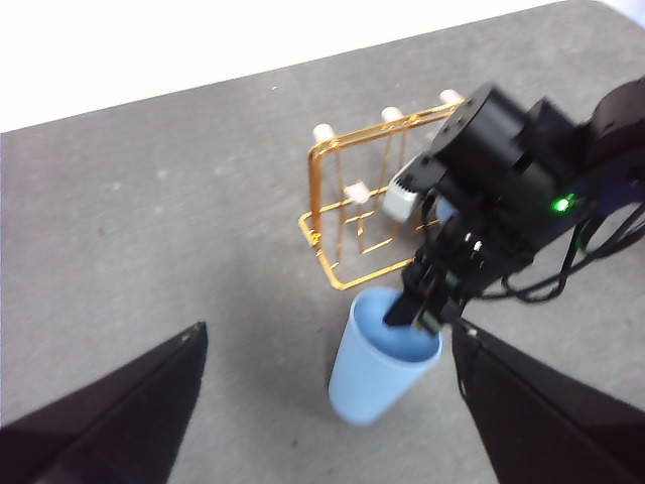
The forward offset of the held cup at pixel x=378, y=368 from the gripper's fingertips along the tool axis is 19.4 cm.
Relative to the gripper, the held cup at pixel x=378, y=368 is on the right.
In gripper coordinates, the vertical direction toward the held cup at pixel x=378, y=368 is down.
